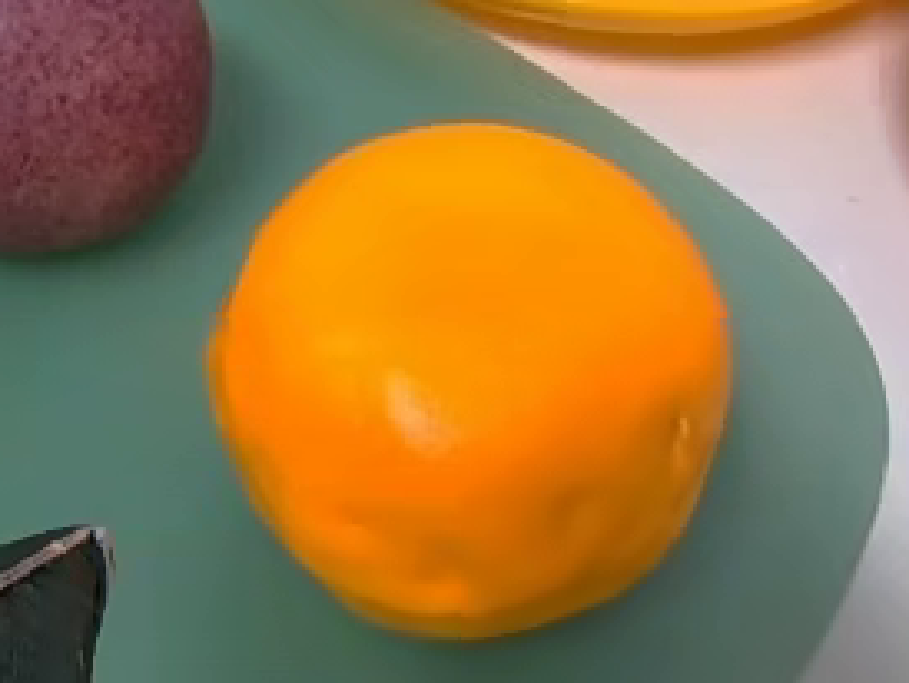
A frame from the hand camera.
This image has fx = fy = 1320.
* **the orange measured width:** 7.1 centimeters
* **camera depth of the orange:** 16.2 centimeters
